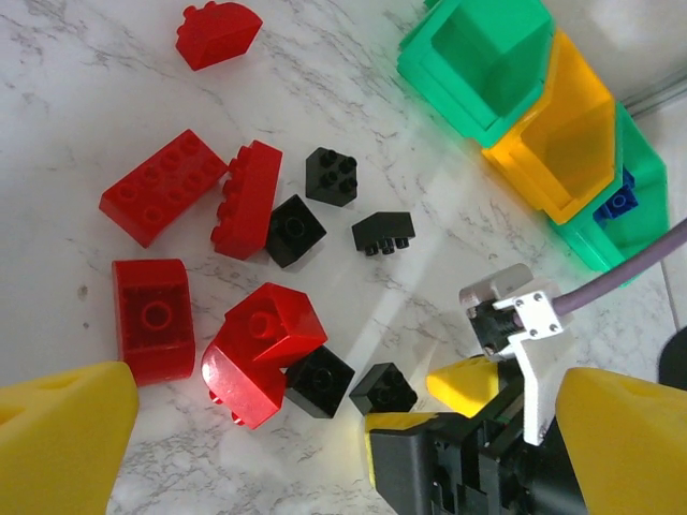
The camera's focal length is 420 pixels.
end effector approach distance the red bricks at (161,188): 13.7 centimetres
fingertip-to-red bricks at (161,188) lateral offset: 9.8 centimetres to the left
